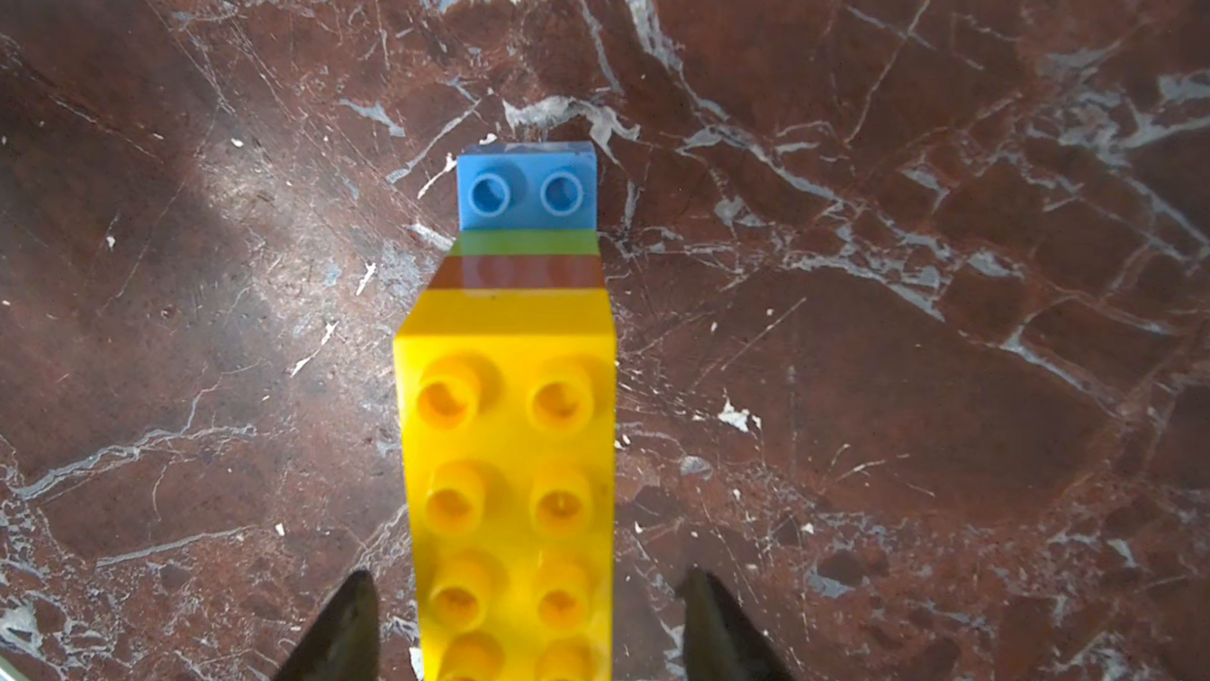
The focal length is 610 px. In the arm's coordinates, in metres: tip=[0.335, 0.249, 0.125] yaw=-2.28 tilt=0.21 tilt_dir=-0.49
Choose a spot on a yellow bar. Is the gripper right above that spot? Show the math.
Yellow bar: pixel (511, 482)
Going straight down, the gripper lands at: (530, 598)
Error right in the picture ~ -0.003 m
Error up in the picture ~ 0.019 m
Picture right, in the arm's axes = (cos(yaw), sin(yaw)) = (cos(-2.28), sin(-2.28)) = (-0.651, -0.759)
Picture up, in the arm's axes = (-sin(yaw), cos(yaw)) = (0.759, -0.651)
Move = error right * picture right + error up * picture up = -0.003 * (-0.651, -0.759) + 0.019 * (0.759, -0.651) = (0.016, -0.010) m
Target = tip + move = (0.335, 0.249) + (0.016, -0.010) = (0.351, 0.239) m
Length of the move = sqrt(0.016**2 + (-0.010)**2) = 0.019 m
Lined up (within 0.02 m)? 0.019 < 0.02, so yes
